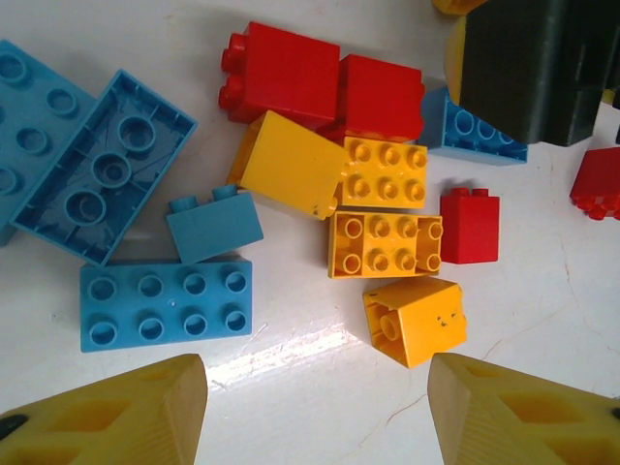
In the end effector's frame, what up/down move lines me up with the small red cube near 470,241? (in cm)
2.5 cm down
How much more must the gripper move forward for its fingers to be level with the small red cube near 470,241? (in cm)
12.1 cm
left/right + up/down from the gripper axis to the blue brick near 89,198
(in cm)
8.2 cm left, 2.4 cm up
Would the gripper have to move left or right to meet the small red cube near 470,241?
Right
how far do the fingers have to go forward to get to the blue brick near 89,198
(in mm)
58 mm
